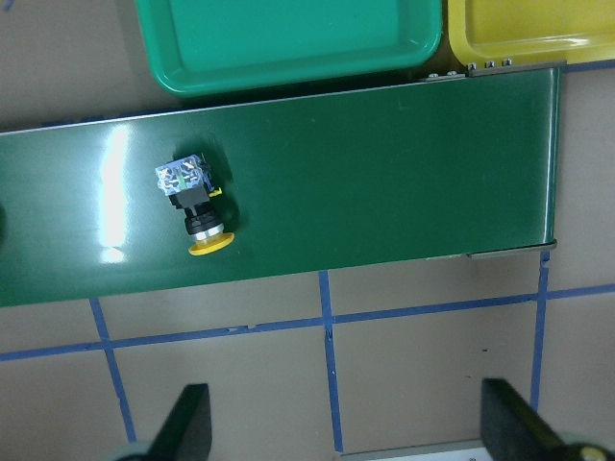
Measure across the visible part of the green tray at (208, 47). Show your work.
Real span ≈ 24.7 cm
Edge pixels: (146, 48), (435, 48)
Span in the image = 435 - 146 = 289 px
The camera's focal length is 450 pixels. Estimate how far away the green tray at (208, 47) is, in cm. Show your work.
Depth = focal length * real span / span in the image = 450 * 24.7 / 289 = 38.5 cm
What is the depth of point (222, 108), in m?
0.353
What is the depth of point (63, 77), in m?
0.408
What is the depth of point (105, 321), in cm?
48.7
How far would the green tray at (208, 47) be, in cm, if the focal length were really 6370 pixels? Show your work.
Depth = focal length * real span / span in the image = 6370 * 24.7 / 289 = 544.4 cm
